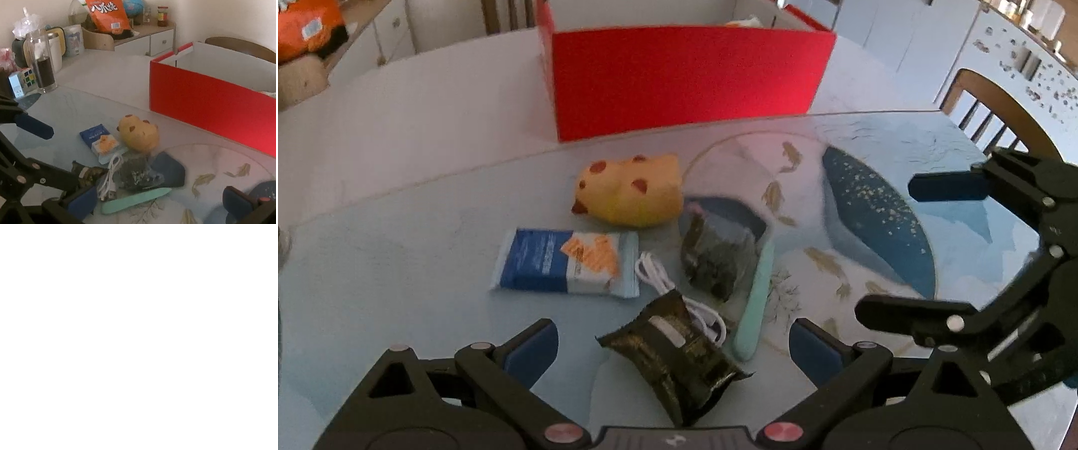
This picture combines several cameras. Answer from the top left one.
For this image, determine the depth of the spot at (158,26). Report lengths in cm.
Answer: The depth is 119.6 cm.
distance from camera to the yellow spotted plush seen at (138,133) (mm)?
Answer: The yellow spotted plush seen at (138,133) sits about 274 mm away.
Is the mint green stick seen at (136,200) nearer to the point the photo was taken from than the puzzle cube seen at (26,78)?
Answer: Yes.
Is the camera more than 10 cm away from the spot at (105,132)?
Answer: Yes.
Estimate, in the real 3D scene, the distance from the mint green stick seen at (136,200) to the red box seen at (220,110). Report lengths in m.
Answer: Close to 0.196 m.
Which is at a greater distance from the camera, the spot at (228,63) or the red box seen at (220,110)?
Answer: My answer is the spot at (228,63).
